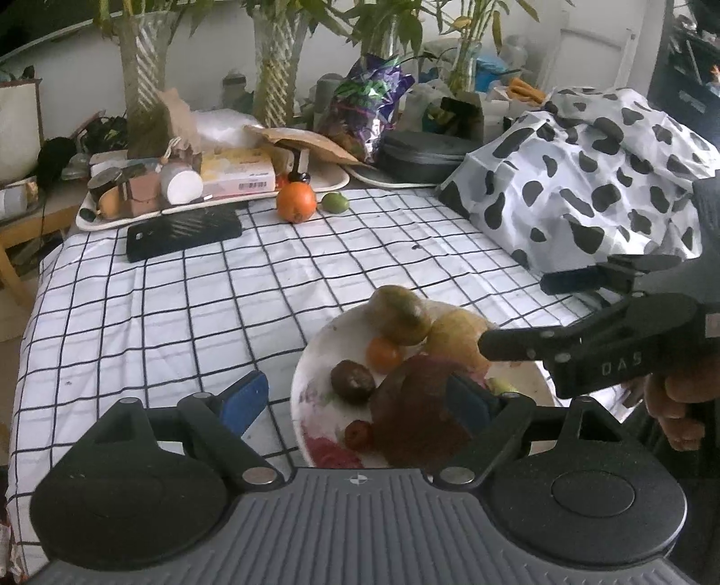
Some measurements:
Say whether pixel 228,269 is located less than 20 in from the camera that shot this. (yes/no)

Yes.

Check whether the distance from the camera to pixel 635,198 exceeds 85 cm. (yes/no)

No.

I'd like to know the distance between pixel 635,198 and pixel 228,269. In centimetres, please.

70.7 cm.

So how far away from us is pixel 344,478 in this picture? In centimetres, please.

6.0 cm.

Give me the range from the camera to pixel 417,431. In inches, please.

6.5 in.

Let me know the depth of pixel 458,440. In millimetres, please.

159 mm.

